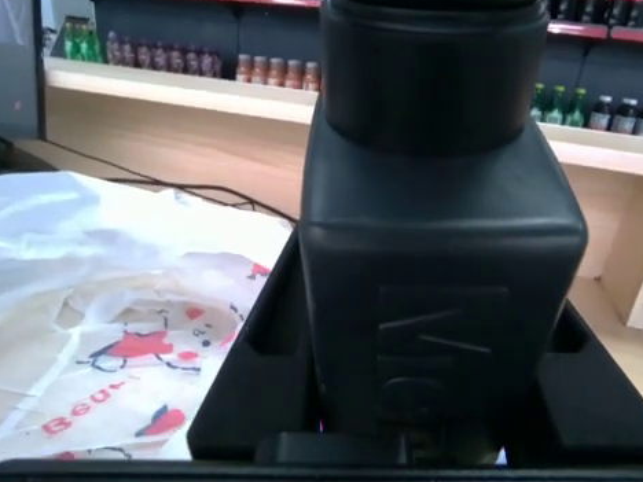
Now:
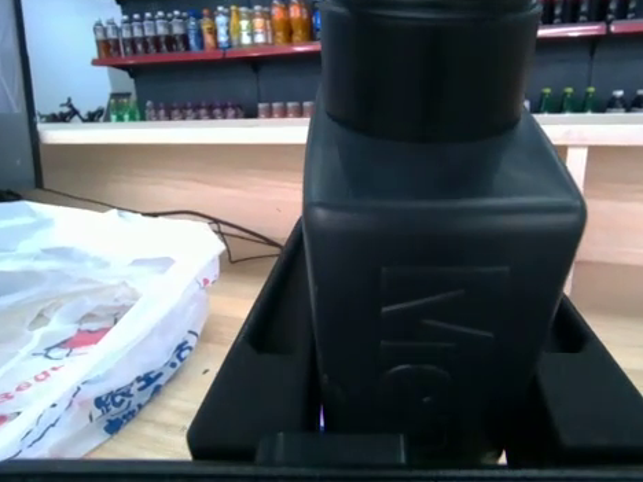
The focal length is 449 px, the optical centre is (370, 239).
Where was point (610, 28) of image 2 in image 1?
[610, 33]
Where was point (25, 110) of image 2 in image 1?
[32, 43]
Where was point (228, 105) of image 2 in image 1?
[205, 50]
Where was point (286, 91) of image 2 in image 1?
[270, 44]
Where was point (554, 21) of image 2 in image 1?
[558, 16]
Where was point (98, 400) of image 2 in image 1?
hidden
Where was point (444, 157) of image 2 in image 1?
on the gripper
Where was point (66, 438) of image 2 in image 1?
out of view
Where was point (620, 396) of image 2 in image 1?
on the gripper
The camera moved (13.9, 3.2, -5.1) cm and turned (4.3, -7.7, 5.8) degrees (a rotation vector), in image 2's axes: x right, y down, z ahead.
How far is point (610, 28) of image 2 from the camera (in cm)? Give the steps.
Same point in image 1: (610, 33)
Lens distortion: small
Corrected for the turn = (610, 33) rotated by (-4.3, 7.7, -5.8) degrees = (661, 31)
Parallax in x = 661 - 610 = 51 px
Pixels from centre = 661 - 370 = 291 px
Depth = (focal length * move right - pixels from centre * move ahead) / parallax = (449 * 13.9 - 291 * (-5.1)) / 51 = (6241.1 - (-1484.1)) / 51 = 7725.2 / 51 = 151.5 cm
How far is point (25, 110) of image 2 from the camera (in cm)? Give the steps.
Same point in image 1: (32, 43)
Lens distortion: small
Corrected for the turn = (32, 43) rotated by (-4.3, 7.7, -5.8) degrees = (111, 125)
Parallax in x = 111 - 25 = 86 px
Pixels from centre = 111 - 370 = -259 px
Depth = (focal length * move right - pixels from centre * move ahead) / parallax = (449 * 13.9 - (-259) * (-5.1)) / 86 = (6241.1 - 1320.9) / 86 = 4920.2 / 86 = 57.2 cm
